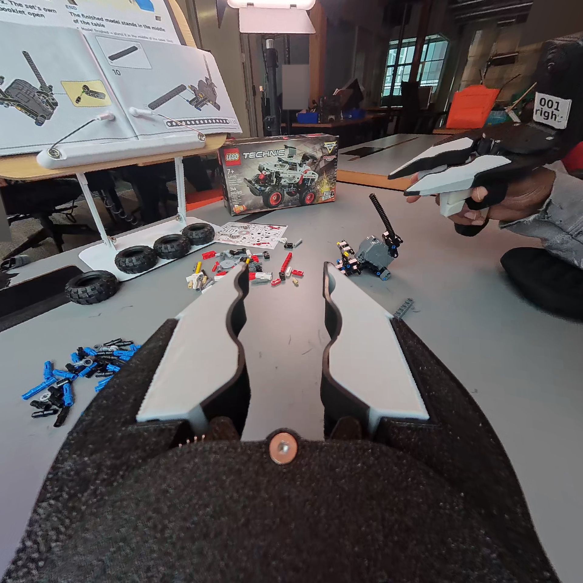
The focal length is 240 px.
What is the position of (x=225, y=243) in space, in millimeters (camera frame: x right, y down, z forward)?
(-122, -88, 450)

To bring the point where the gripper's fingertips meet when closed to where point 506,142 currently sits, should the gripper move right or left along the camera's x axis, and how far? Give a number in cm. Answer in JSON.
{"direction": "right", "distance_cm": 23.1}

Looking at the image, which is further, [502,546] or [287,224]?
[287,224]

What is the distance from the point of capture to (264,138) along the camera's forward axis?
1.695 ft

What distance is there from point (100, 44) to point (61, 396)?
0.421 meters

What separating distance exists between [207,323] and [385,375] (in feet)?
0.207

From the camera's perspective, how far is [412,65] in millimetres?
4924

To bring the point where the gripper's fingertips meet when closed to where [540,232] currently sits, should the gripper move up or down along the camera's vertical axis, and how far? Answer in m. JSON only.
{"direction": "up", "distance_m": 0.060}

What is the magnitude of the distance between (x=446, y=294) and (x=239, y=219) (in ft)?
1.385

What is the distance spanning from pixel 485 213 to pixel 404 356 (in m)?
0.336

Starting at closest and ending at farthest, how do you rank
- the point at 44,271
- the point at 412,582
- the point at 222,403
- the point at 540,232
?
the point at 412,582
the point at 222,403
the point at 540,232
the point at 44,271

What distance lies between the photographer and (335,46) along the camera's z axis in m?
3.857

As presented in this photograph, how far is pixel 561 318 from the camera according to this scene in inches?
10.92

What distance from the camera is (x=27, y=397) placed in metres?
0.214

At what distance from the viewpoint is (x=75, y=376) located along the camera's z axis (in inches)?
9.06

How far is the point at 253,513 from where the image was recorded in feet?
0.141

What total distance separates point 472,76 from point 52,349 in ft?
23.494

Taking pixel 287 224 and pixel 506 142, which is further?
pixel 287 224

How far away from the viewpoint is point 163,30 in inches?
14.42

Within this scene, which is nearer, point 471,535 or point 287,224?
point 471,535

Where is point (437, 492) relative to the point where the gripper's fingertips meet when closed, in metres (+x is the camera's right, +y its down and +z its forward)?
(0.027, 0.052, -0.107)

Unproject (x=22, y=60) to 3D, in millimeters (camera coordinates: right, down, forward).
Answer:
(-293, -251, 266)

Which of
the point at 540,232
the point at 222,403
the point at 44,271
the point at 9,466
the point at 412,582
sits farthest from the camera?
the point at 44,271

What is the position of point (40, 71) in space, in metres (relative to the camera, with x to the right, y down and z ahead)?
(-0.282, -0.248, 0.275)

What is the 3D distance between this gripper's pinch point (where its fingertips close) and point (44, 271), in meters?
0.461

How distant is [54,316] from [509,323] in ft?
1.761

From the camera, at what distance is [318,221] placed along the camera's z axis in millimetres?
522
